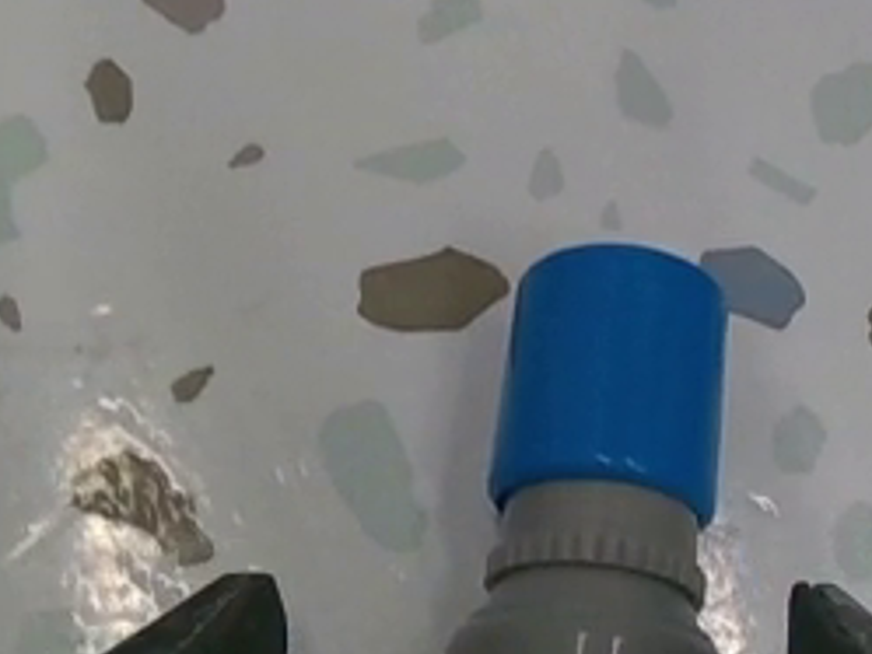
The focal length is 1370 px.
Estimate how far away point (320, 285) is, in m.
0.186
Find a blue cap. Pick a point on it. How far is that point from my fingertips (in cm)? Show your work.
Where the fingertips would meet: pixel (531, 611), depth ≈ 14.8 cm
Blue cap: pixel (611, 393), depth ≈ 16.0 cm
Ahead = object depth - fingertip depth = 16.0 - 14.8 = 1.2 cm
Right of the fingertips ≈ 0.9 cm
Down from the fingertips ≈ -2.3 cm
Distance = sqrt(ahead^2 + right^2 + down^2) = sqrt(1.2^2 + 0.9^2 + (-2.3)^2) = 2.7 cm
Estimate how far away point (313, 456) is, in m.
0.177
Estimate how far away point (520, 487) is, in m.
0.159
